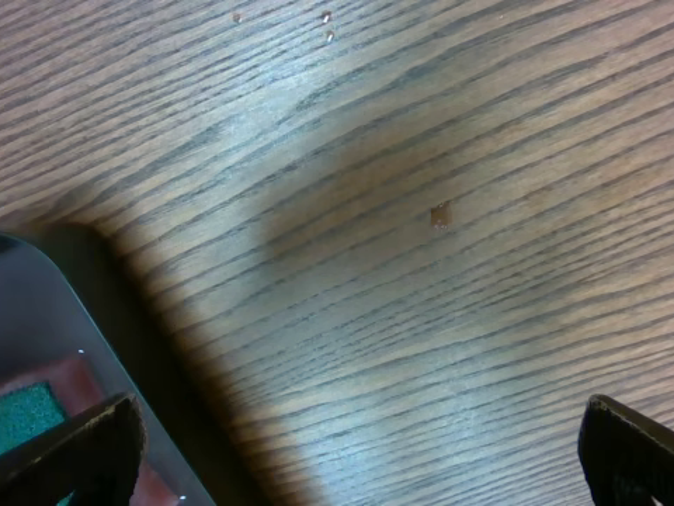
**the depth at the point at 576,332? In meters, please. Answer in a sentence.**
The point at 576,332 sits 0.201 m from the camera.

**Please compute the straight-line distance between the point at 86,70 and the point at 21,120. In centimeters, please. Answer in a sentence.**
distance from the point at 86,70 to the point at 21,120 is roughly 3.3 cm

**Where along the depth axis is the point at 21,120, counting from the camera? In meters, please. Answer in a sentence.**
Looking through the camera, the point at 21,120 is about 0.181 m away.

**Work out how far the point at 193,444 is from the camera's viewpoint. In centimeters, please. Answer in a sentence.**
The point at 193,444 has a depth from the camera of 18.8 cm.

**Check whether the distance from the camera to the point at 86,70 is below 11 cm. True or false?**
false

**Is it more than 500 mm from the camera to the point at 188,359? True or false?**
false

